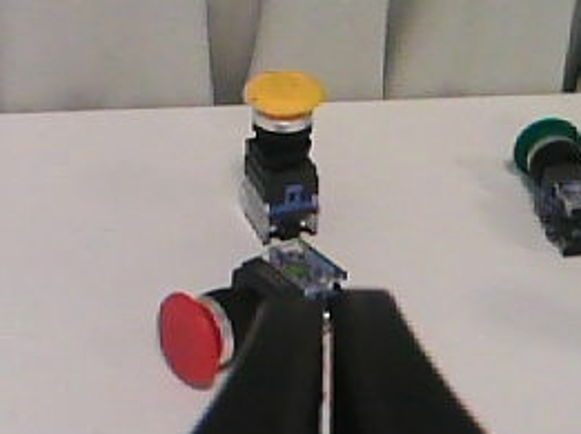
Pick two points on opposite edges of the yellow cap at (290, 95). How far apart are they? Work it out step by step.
Real span ≈ 3.8 cm
Edge pixels: (243, 95), (323, 95)
Span in pixels = 323 - 243 = 80 px
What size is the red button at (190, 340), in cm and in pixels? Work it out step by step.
Real span ≈ 3.6 cm
Edge pixels: (190, 297), (190, 383)
Span in pixels = 383 - 297 = 86 px
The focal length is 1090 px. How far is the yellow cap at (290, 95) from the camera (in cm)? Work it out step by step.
Depth = focal length · real span / span in pixels = 1090 · 3.8 / 80 = 51.8 cm
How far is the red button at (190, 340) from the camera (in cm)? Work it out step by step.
Depth = focal length · real span / span in pixels = 1090 · 3.6 / 86 = 45.6 cm
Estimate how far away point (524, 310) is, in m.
0.506
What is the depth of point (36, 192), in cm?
57.2
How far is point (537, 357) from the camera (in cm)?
47.6
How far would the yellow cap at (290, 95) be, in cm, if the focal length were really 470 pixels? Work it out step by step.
Depth = focal length · real span / span in pixels = 470 · 3.8 / 80 = 22.3 cm
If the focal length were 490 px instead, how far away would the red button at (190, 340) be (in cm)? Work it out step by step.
Depth = focal length · real span / span in pixels = 490 · 3.6 / 86 = 20.5 cm
